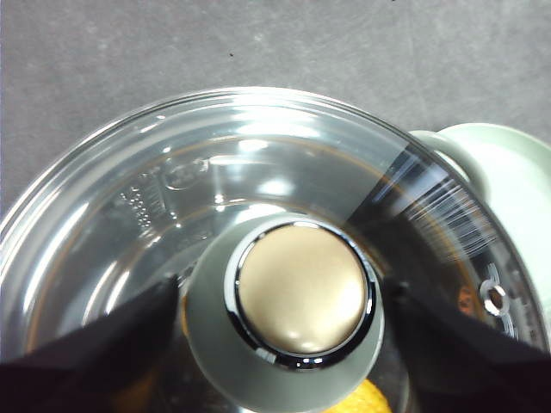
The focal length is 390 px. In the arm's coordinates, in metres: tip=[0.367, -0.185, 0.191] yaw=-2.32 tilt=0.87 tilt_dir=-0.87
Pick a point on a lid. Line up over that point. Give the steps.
Lid: pixel (125, 214)
Spot straight below the gripper: (281, 285)
Offset right in the image ≈ -0.075 m
Offset up in the image ≈ 0.059 m
Image right, in the arm's axes = (cos(yaw), sin(yaw)) = (cos(-2.32), sin(-2.32)) = (-0.681, -0.732)
Image up, in the arm's axes = (-sin(yaw), cos(yaw)) = (0.732, -0.681)
Move = offset right * image right + offset up * image up = -0.075 * (-0.681, -0.732) + 0.059 * (0.732, -0.681) = (0.094, 0.015) m
Goal = tip + move = (0.367, -0.185) + (0.094, 0.015) = (0.461, -0.170) m
Distance to move = sqrt(0.094^2 + 0.015^2) = 0.095 m
Lined up to begin with (within 0.02 m)? 0.095 >= 0.02, so no
